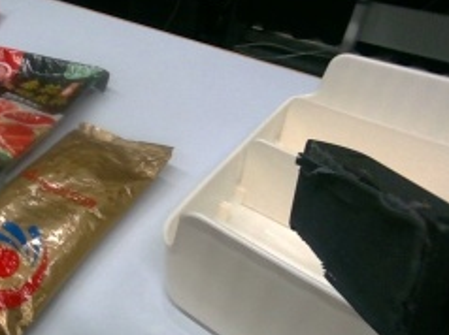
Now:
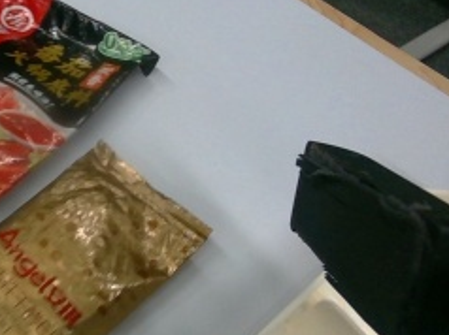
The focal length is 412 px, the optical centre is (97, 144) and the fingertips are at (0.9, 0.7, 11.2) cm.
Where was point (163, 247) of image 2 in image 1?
[143, 164]
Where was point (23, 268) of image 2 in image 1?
[46, 187]
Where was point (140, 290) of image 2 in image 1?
[134, 187]
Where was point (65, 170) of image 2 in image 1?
[61, 137]
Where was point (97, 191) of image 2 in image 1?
[86, 143]
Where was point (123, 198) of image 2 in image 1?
[106, 145]
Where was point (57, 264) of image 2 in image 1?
[71, 181]
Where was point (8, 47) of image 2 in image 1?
out of view
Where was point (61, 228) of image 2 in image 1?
[68, 163]
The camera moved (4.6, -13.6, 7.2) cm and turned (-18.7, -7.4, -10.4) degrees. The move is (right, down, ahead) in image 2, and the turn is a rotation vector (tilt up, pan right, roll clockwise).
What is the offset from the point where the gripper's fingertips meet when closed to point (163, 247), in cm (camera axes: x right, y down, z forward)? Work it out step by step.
In image 1: (143, 164)
Lens distortion: small
Without the rotation = (143, 164) rotated by (18.7, 7.4, 10.4) degrees = (209, 40)
Disparity in y = 40 - 247 = -207 px
Pixels from centre = 40 - 144 = -104 px
Depth = (focal length * move down - pixels from centre * move ahead) / disparity = (412 * (-13.6) - (-104) * 7.2) / (-207) = (-5603.2 - (-748.8)) / (-207) = -4854.4 / (-207) = 23.5 cm
Right of the camera = (x - centre x) * depth / focal length = (163 - 97) * 23.5 / 412 = 3.8 cm
Down from the camera = (y - centre y) * depth / focal length = (247 - 144) * 23.5 / 412 = 5.9 cm
From the fingertips = (right, down, depth) - fingertips = (3.8, 5.9, 23.5) - (0.9, 0.7, 11.2) = (2.9, 5.2, 12.3) cm
Between the fingers? no
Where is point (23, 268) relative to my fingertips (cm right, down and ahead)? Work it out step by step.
In image 1: (46, 187)
Lens distortion: small
Without the rotation = (46, 187) rotated by (18.7, 7.4, 10.4) degrees = (105, 46)
Disparity in y = 46 - 268 = -222 px
Pixels from centre = 46 - 144 = -98 px
Depth = (focal length * move down - pixels from centre * move ahead) / disparity = (412 * (-13.6) - (-98) * 7.2) / (-222) = (-5603.2 - (-705.6)) / (-222) = -4897.6 / (-222) = 22.1 cm
Right of the camera = (x - centre x) * depth / focal length = (23 - 97) * 22.1 / 412 = -4.0 cm
Down from the camera = (y - centre y) * depth / focal length = (268 - 144) * 22.1 / 412 = 6.7 cm
From the fingertips = (right, down, depth) - fingertips = (-4.0, 6.7, 22.1) - (0.9, 0.7, 11.2) = (-4.9, 6.0, 10.9) cm
Between the fingers? no
